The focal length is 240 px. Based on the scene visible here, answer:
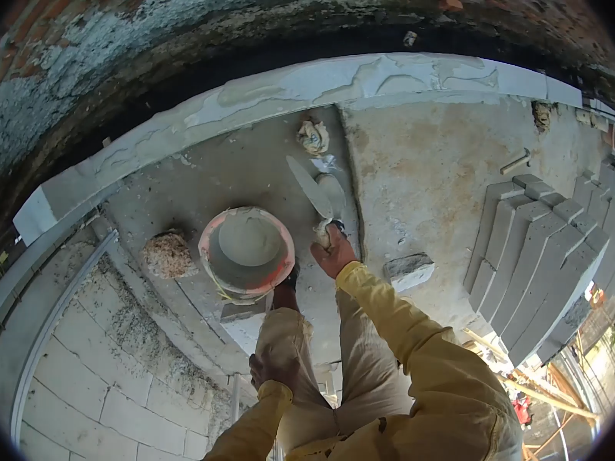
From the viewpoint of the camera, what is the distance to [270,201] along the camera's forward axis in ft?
2.705

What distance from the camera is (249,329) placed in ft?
2.721

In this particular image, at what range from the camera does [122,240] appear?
2.580 ft

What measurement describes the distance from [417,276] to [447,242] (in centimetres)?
22.9

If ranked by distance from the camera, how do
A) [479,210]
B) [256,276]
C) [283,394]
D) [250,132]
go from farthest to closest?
[479,210] → [256,276] → [250,132] → [283,394]

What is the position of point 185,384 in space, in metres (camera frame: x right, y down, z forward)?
(-0.712, 0.924, 1.041)

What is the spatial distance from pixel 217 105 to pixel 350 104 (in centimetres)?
39.3

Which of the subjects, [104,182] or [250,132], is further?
[250,132]

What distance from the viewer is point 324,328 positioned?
115.1cm

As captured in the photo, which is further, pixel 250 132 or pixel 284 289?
pixel 284 289

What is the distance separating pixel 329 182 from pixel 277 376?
0.603m

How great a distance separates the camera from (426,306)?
1.123 m

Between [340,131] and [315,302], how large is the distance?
741mm

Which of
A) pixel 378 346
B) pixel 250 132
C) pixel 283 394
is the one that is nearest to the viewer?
pixel 283 394

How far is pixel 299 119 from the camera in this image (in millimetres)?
695

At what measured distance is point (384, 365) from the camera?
1.483 ft

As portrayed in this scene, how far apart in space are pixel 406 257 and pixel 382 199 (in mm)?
307

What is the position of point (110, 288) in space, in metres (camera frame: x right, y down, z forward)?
(-0.887, 0.273, 0.766)

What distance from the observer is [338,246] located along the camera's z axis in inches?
18.89

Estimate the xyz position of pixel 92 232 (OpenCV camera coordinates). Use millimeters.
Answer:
(-931, 18, 708)

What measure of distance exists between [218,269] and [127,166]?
439mm

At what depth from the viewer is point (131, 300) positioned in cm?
88.6

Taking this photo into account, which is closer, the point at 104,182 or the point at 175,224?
the point at 104,182
